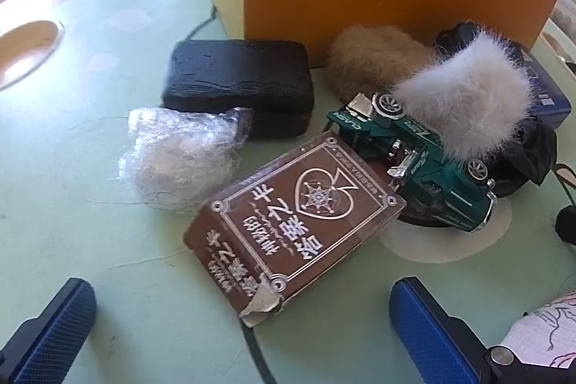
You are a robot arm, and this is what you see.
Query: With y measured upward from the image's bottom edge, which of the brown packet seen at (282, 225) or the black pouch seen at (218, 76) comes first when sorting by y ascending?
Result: The brown packet.
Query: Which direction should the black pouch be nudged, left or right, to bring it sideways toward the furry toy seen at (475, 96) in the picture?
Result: Right.
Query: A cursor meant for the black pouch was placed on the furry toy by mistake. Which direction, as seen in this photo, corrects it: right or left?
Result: Left.
